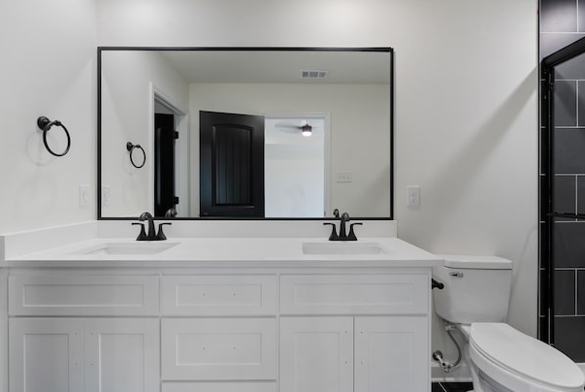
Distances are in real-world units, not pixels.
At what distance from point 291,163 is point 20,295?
1361 mm

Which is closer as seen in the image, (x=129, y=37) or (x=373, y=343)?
(x=373, y=343)

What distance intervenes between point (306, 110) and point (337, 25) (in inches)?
21.1

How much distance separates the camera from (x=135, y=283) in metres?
1.31

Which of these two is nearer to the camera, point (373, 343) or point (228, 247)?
point (373, 343)

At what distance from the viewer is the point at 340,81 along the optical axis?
185 centimetres

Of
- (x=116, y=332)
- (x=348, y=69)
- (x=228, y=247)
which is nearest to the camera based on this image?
(x=116, y=332)

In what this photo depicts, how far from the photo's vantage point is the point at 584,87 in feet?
5.92

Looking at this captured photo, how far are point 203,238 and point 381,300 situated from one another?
1064 mm

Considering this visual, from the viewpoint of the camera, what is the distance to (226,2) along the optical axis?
1.86 meters

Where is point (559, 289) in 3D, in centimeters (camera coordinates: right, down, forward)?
(157, 55, 183)

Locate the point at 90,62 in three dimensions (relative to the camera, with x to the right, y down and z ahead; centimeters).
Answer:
(-115, -76, 182)

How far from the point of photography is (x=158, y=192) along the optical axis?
1884 millimetres

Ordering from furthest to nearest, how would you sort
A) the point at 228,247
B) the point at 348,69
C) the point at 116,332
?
the point at 348,69
the point at 228,247
the point at 116,332

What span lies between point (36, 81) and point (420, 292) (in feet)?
6.29

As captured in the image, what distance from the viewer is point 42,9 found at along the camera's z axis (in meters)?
1.45

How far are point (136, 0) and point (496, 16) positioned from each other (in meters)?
2.13

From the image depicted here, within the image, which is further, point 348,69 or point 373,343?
point 348,69

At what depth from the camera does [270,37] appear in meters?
1.87

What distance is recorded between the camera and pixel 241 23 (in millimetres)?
1866

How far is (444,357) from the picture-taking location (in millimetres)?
1886

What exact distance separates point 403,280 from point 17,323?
159 cm

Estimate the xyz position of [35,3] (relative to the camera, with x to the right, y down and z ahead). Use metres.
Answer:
(-1.14, -0.85, 1.41)
